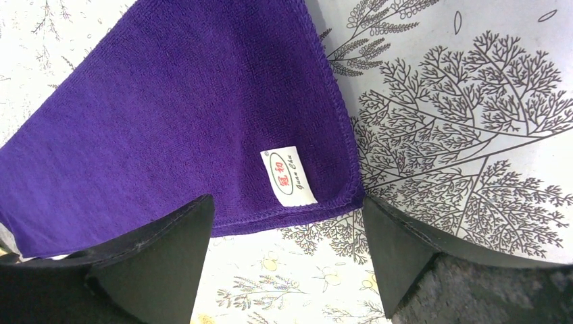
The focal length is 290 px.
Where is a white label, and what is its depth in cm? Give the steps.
Location: (281, 160)
Endpoints: (276, 149), (298, 205)
Size in the image = √((298 − 276)² + (205 − 149)²) = 60 px
Real size ≈ 3.5 cm
Distance = focal length × real size ÷ size in the image = 290 × 3.5 ÷ 60 = 16.9 cm
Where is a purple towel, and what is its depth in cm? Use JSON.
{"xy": [201, 89], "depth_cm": 16.4}
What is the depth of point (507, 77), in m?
0.11
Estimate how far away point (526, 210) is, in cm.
12.1
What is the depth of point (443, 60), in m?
0.11
